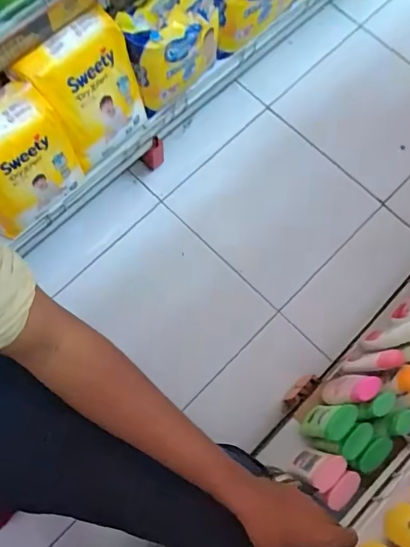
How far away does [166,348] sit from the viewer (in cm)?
100.6

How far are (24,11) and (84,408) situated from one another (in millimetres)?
591

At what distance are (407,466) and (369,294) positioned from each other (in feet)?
1.776

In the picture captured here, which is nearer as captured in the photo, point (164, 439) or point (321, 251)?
point (164, 439)

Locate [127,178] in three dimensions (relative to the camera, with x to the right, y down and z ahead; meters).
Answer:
(-0.190, -0.229, 1.076)

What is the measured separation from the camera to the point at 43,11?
67.7 cm

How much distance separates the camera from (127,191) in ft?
3.487

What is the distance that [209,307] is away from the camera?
1034 millimetres

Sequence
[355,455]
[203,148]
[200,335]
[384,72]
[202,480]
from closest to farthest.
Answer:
[202,480] < [355,455] < [200,335] < [203,148] < [384,72]

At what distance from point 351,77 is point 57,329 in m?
1.269

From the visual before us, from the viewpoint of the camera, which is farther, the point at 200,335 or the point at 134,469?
the point at 200,335

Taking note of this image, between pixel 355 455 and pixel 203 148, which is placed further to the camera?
pixel 203 148

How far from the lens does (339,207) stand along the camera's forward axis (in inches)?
44.20

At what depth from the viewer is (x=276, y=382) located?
1.002 m

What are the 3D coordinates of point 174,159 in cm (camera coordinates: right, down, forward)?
(-7.6, -28.2, 110.5)

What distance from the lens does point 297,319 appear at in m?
1.041

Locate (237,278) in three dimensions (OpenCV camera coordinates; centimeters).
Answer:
(7.9, 1.4, 105.7)

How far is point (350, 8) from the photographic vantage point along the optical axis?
130.0cm

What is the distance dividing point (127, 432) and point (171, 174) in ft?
2.577

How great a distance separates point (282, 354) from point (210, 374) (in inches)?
6.90

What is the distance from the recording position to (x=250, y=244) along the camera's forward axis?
1.106m

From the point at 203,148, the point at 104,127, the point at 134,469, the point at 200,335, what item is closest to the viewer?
the point at 134,469

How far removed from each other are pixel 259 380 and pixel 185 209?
17.73 inches
